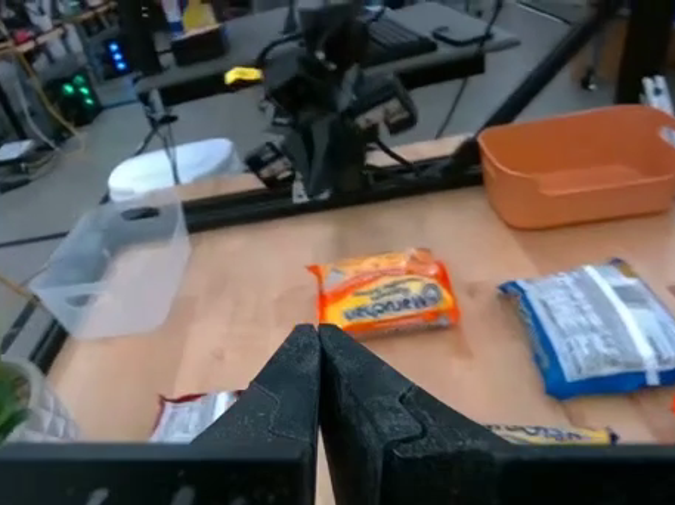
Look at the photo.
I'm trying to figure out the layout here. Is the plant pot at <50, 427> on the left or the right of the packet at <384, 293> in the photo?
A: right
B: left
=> B: left
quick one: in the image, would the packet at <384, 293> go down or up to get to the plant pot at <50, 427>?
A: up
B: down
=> B: down
